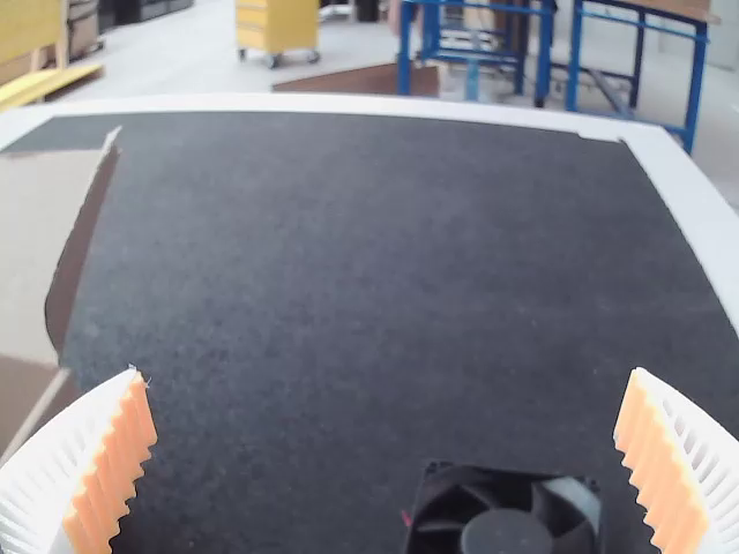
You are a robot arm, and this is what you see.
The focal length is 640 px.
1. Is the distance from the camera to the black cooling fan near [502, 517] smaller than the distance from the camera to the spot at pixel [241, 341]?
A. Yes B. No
A.
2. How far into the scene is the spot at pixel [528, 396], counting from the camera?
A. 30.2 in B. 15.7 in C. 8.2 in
B.
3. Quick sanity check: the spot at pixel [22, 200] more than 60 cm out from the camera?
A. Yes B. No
B.
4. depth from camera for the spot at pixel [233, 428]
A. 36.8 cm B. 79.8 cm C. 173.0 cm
A.
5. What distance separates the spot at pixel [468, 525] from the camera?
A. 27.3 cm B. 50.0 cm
A.
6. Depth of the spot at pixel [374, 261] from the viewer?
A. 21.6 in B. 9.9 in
A.
